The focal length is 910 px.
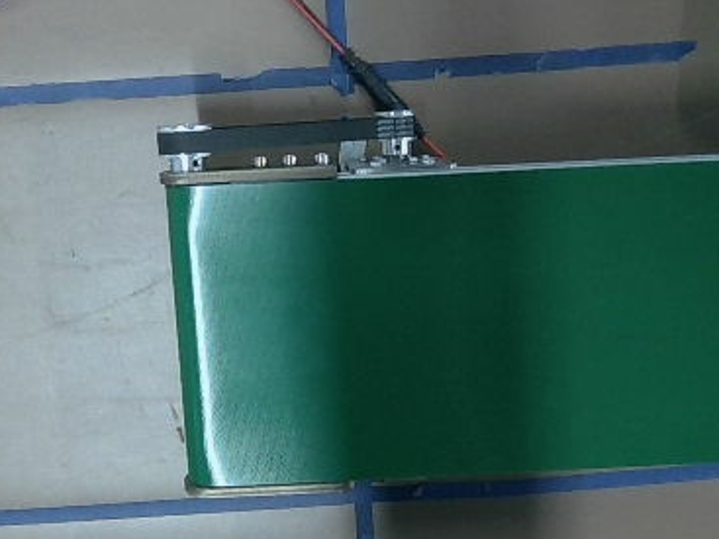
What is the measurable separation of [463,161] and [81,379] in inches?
9.61

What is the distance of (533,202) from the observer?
0.42 metres

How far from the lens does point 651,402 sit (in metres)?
0.45

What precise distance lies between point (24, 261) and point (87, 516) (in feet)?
0.51

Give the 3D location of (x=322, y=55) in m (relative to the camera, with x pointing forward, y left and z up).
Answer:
(0.475, 0.020, 0.112)

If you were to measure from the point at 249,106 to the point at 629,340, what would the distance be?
22.5 centimetres

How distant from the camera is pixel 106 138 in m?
0.48

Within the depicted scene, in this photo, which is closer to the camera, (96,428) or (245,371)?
(245,371)

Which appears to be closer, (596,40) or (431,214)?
(431,214)

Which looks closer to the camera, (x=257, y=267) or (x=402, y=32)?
(x=257, y=267)

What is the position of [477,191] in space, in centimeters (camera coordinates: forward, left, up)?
(42.1, -5.4, 3.6)

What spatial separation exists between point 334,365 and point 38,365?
18.1 cm

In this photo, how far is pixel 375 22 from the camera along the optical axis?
0.47 metres

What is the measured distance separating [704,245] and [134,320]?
295 mm

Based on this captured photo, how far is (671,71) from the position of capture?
49.1 centimetres

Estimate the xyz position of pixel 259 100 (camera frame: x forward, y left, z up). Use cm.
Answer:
(47.8, 5.3, 8.9)

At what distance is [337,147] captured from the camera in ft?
1.46

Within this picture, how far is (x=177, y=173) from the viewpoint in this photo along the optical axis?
41.2cm

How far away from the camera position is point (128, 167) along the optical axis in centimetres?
48.0

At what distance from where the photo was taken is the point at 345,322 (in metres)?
0.43

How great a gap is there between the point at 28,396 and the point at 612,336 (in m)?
0.32
